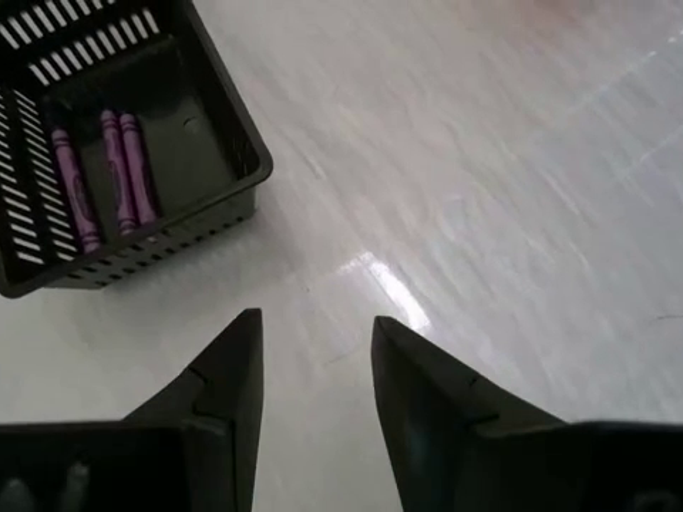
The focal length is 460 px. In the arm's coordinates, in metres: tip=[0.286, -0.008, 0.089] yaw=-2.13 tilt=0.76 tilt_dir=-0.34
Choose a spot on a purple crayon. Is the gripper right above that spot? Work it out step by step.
Purple crayon: pixel (67, 164)
Spot straight below the gripper: (343, 377)
Error right in the picture ≈ -0.135 m
Error up in the picture ≈ 0.108 m
Picture right, in the arm's axes = (cos(yaw), sin(yaw)) = (cos(-2.13), sin(-2.13)) = (-0.531, -0.848)
Picture up, in the arm's axes = (-sin(yaw), cos(yaw)) = (0.848, -0.531)
Move = error right × picture right + error up × picture up = -0.135 × (-0.531, -0.848) + 0.108 × (0.848, -0.531) = (0.163, 0.057) m
Target = tip + move = (0.286, -0.008) + (0.163, 0.057) = (0.449, 0.049) m
Distance to move = √(0.163² + 0.057²) = 0.173 m
Lined up (within 0.02 m)? 0.173 ≥ 0.02, so no
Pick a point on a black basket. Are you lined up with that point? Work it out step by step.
Black basket: pixel (74, 57)
Spot straight below the gripper: (343, 377)
Error right in the picture ≈ -0.136 m
Error up in the picture ≈ 0.171 m
Picture right, in the arm's axes = (cos(yaw), sin(yaw)) = (cos(-2.13), sin(-2.13)) = (-0.531, -0.848)
Picture up, in the arm's axes = (-sin(yaw), cos(yaw)) = (0.848, -0.531)
Move = error right × picture right + error up × picture up = -0.136 × (-0.531, -0.848) + 0.171 × (0.848, -0.531) = (0.217, 0.025) m
Target = tip + move = (0.286, -0.008) + (0.217, 0.025) = (0.503, 0.017) m
Distance to move = √(0.217² + 0.025²) = 0.218 m
Lined up (within 0.02 m)? 0.218 ≥ 0.02, so no
